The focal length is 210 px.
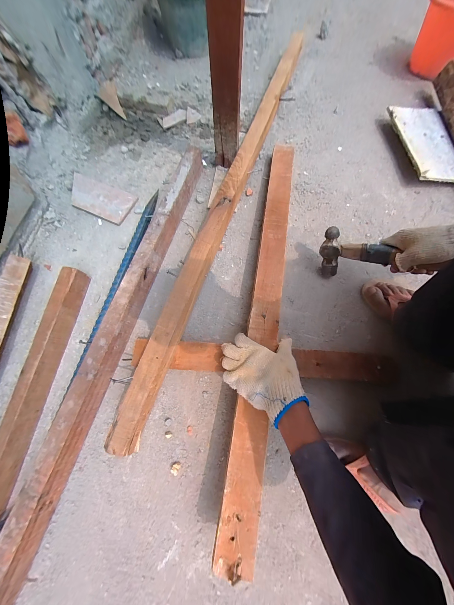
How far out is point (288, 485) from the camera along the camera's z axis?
1.246ft

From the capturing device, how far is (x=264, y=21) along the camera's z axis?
2.681 ft

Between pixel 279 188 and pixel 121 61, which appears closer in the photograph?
pixel 279 188

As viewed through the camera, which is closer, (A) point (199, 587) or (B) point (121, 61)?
(A) point (199, 587)

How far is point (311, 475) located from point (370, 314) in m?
0.36

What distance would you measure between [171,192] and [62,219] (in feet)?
0.96

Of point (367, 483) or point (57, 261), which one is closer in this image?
point (367, 483)

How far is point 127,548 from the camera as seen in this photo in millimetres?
362

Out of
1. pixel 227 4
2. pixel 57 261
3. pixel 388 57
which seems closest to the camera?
pixel 227 4

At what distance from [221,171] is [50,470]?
2.431ft

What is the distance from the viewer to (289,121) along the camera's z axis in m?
0.67

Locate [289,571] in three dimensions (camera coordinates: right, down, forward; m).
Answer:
(0.105, 0.448, 0.350)

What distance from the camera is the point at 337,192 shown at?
1.890 feet

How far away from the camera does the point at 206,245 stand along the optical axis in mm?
429

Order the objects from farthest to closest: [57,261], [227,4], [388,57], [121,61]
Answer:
1. [388,57]
2. [121,61]
3. [57,261]
4. [227,4]

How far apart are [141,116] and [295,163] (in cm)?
48.8

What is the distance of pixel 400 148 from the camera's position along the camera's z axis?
0.62 metres

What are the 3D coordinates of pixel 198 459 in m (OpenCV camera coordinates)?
(-0.054, 0.297, 0.398)

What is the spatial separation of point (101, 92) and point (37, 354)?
744 millimetres

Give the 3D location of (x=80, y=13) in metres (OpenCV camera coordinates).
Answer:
(-0.359, -0.710, 0.517)

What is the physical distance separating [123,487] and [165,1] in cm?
123.3

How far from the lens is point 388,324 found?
1.439ft

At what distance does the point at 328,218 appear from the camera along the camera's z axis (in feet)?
1.81
